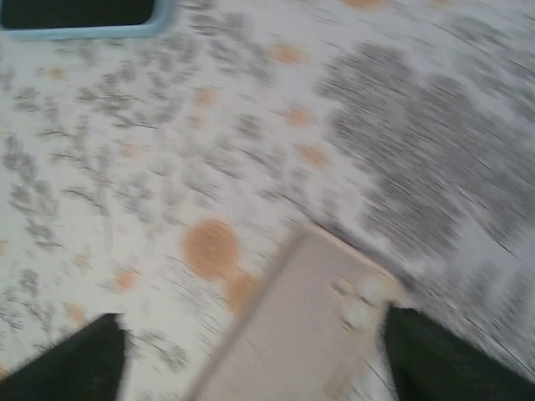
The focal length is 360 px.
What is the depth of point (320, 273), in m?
0.225
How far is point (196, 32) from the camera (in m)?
0.264
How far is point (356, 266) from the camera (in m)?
0.221
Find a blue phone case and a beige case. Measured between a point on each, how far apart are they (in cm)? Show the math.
Blue phone case: at (152, 27), depth: about 26.4 cm
Beige case: at (298, 344), depth: about 22.3 cm
Difference in the image plane: about 24.1 cm
Depth difference = 26.4 - 22.3 = 4.1 cm
Distance = sqrt(difference in the image plane^2 + depth difference^2) = sqrt(24.1^2 + 4.1^2) = 24.4 cm
